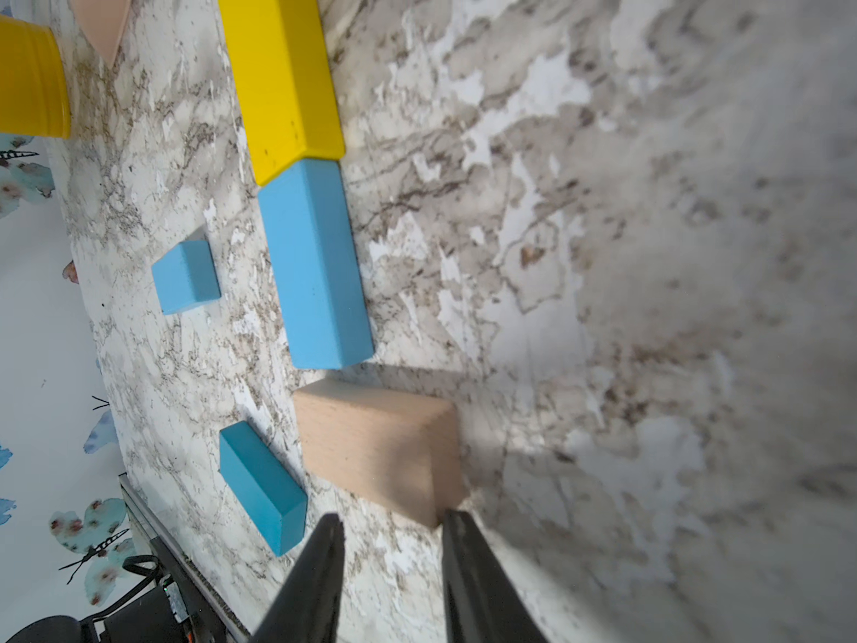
Compute the displacement from the fingertips to the tan bare-wood rectangular block in the end-effector frame. In centimetres, please. Number only. Count left and down and forward as positive. [+0.2, -1.3, +1.5]
